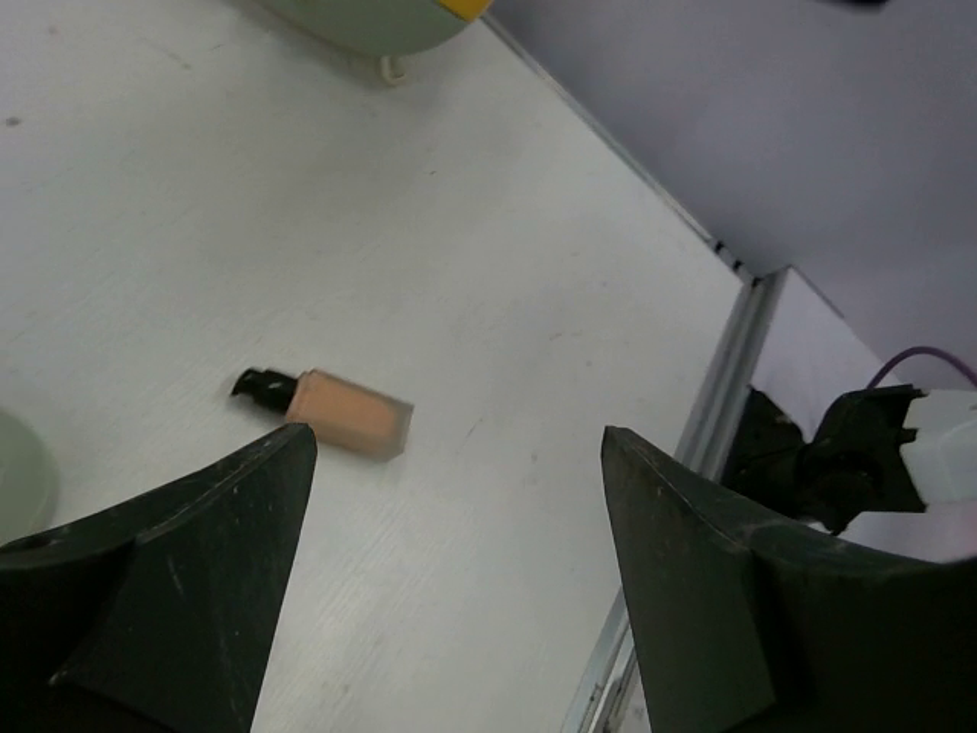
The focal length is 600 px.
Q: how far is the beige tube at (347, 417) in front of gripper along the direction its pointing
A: Approx. 115 millimeters
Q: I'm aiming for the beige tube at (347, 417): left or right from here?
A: Left
